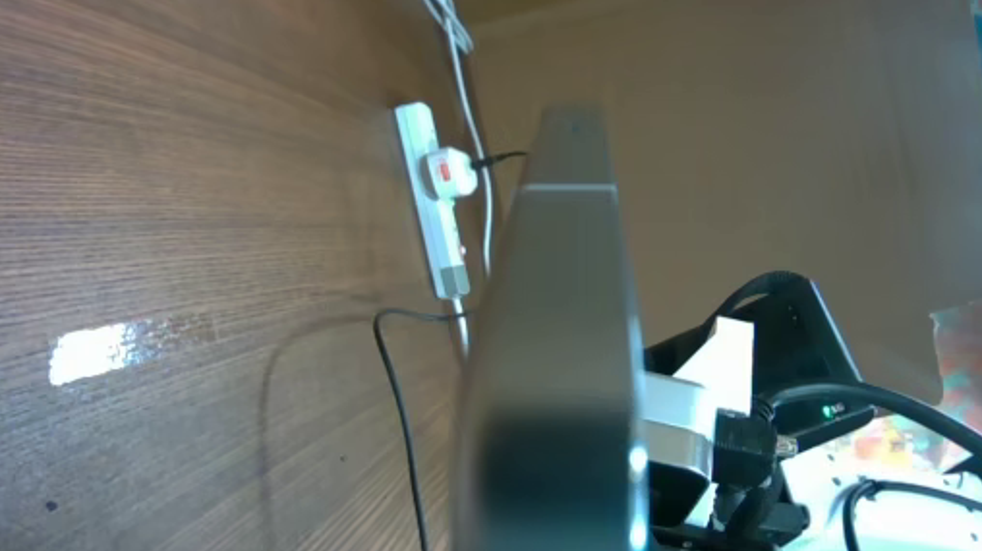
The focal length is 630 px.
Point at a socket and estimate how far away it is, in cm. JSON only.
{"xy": [414, 118], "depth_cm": 64.2}
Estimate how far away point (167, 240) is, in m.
0.30
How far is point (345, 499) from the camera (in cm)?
39.8
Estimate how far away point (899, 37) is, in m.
0.96
